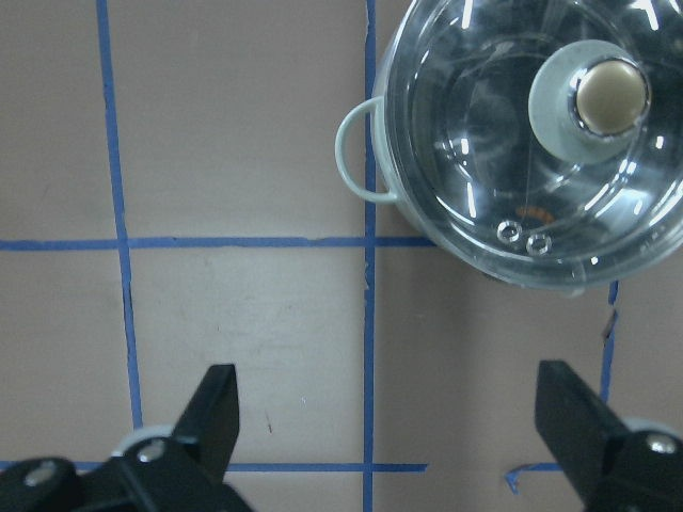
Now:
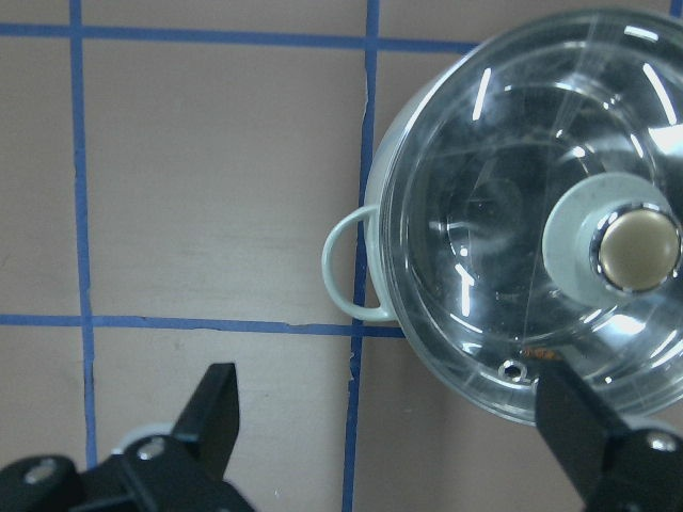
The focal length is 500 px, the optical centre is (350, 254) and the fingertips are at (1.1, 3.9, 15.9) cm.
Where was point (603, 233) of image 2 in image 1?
[577, 88]
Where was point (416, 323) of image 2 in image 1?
[421, 200]
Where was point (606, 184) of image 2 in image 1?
[581, 49]
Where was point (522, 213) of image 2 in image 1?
[515, 116]
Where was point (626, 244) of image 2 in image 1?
[598, 92]
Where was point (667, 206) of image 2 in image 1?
[633, 62]
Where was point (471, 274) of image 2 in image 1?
[472, 177]
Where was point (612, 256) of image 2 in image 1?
[587, 105]
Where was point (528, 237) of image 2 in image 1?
[522, 136]
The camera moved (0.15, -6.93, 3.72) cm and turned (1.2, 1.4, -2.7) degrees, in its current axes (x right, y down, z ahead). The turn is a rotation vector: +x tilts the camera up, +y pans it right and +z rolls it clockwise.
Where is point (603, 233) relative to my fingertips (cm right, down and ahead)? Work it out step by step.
Match in image 1: (577, 88)
Lens distortion: small
Corrected for the turn = (577, 88) rotated by (-1.2, -1.4, 2.7) degrees = (568, 112)
Parallax in y = 112 - 233 = -121 px
Pixels from centre = 112 - 254 = -142 px
Depth = (focal length * move down - pixels from centre * move ahead) / parallax = (500 * (-6.93) - (-142) * 3.72) / (-121) = (-3465 - (-528.24)) / (-121) = -2936.76 / (-121) = 24.3 cm
Right of the camera = (x - centre x) * depth / focal length = (603 - 350) * 24.3 / 500 = 12.3 cm
Down from the camera = (y - centre y) * depth / focal length = (233 - 254) * 24.3 / 500 = -1.0 cm
From the fingertips = (right, down, depth) - fingertips = (12.3, -1.0, 24.3) - (1.1, 3.9, 15.9) = (11.2, -4.9, 8.4) cm
Between the fingers? no
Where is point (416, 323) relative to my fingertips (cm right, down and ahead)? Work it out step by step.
Match in image 1: (421, 200)
Lens distortion: small
Corrected for the turn = (421, 200) rotated by (-1.2, -1.4, 2.7) degrees = (411, 214)
Parallax in y = 214 - 323 = -109 px
Pixels from centre = 214 - 254 = -40 px
Depth = (focal length * move down - pixels from centre * move ahead) / parallax = (500 * (-6.93) - (-40) * 3.72) / (-109) = (-3465 - (-148.8)) / (-109) = -3316.2 / (-109) = 30.4 cm
Right of the camera = (x - centre x) * depth / focal length = (416 - 350) * 30.4 / 500 = 4.0 cm
Down from the camera = (y - centre y) * depth / focal length = (323 - 254) * 30.4 / 500 = 4.2 cm
From the fingertips = (right, down, depth) - fingertips = (4.0, 4.2, 30.4) - (1.1, 3.9, 15.9) = (2.9, 0.3, 14.5) cm
Between the fingers? no
